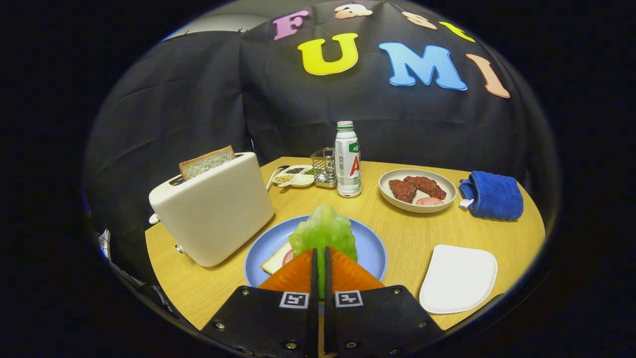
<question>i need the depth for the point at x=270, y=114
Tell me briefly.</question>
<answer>About 0.771 meters.</answer>
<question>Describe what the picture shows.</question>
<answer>A gripper holds green lettuce over a blue plate on a wooden table set with a white toaster, a bottle, a bowl of food and a blue cloth, with colorful letters on a black curtain behind.</answer>
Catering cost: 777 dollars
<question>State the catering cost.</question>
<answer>The catering cost is 777 dollars.</answer>
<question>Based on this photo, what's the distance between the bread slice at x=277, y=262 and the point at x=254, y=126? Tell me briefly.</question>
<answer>~0.906 meters</answer>
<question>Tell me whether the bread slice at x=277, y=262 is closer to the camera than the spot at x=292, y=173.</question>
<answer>Yes</answer>
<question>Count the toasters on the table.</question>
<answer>One toaster</answer>
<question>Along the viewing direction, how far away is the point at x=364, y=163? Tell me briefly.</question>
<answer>About 0.620 meters.</answer>
